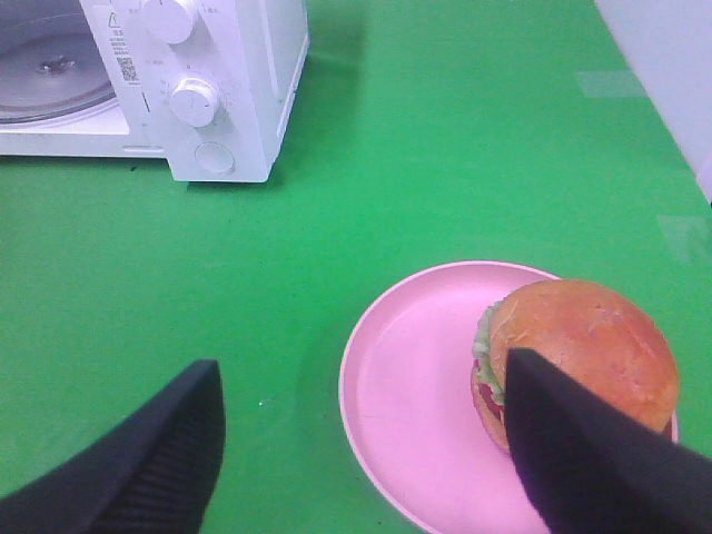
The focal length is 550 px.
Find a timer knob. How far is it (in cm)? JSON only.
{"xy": [194, 100], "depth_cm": 44.8}
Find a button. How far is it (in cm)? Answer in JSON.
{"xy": [214, 156], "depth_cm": 50.8}
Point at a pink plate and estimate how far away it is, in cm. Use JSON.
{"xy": [421, 444], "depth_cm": 37.3}
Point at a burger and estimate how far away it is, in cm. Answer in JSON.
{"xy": [584, 327], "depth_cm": 32.0}
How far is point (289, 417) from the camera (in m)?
0.389
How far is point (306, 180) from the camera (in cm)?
55.7
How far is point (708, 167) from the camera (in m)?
0.540
